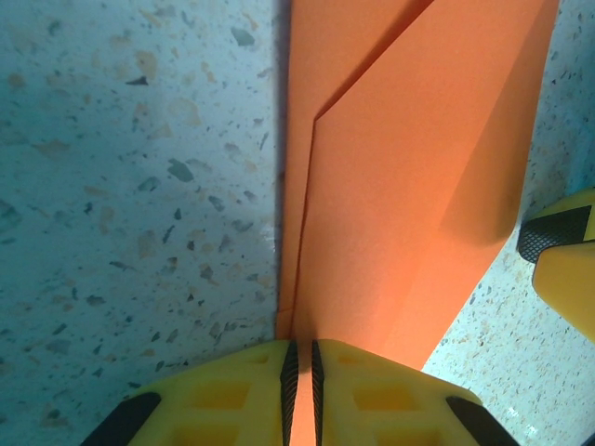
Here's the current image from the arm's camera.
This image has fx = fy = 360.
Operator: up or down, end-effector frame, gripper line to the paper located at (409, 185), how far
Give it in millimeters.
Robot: Up by 38 mm.
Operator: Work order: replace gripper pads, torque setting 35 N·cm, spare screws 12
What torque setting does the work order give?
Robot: 35 N·cm
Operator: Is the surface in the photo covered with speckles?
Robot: Yes, the surface has many small speckles and flecks.
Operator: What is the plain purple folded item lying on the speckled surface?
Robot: The folded item on the speckled surface is orange, not purple, and it looks like paper.
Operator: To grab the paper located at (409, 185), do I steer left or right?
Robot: Right.
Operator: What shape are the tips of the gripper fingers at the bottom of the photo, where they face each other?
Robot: Their facing tips are flat and straight-edged.
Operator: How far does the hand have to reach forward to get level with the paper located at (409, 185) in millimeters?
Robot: About 22 mm.
